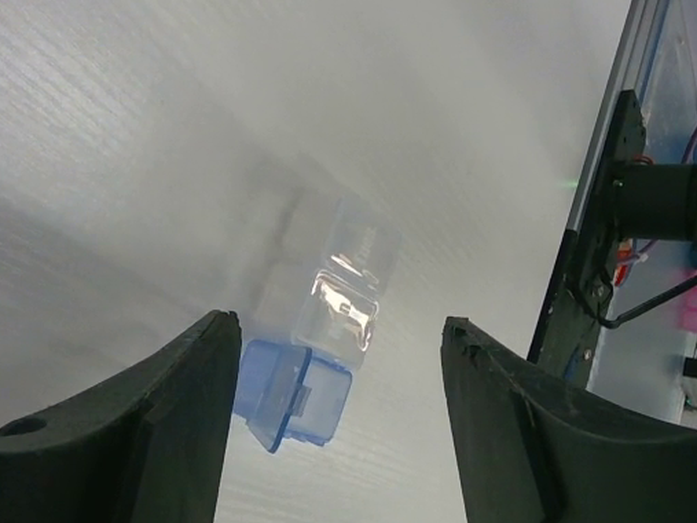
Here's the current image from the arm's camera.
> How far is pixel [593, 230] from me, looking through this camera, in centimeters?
42.5cm
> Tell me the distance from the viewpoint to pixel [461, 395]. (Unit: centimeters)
12.4cm
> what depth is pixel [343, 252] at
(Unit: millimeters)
223mm
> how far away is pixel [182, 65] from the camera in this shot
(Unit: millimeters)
162mm
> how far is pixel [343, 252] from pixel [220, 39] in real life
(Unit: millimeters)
93mm
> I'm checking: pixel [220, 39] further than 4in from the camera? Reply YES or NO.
YES
